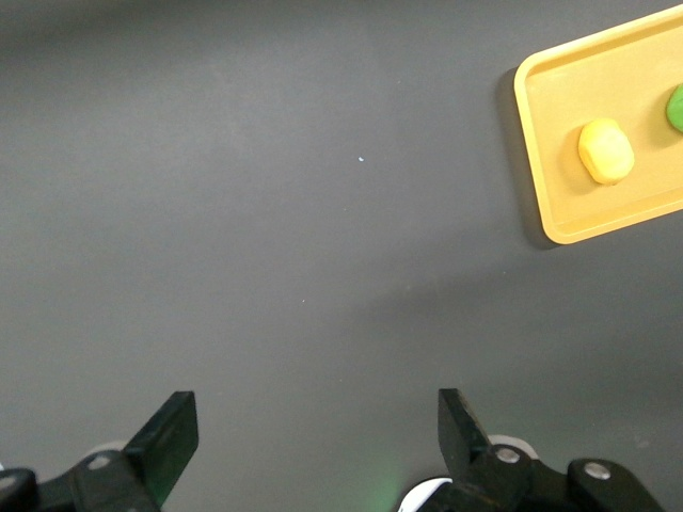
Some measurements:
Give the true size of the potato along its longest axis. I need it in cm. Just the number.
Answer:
8.7
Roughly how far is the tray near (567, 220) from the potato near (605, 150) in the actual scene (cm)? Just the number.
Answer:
11.4
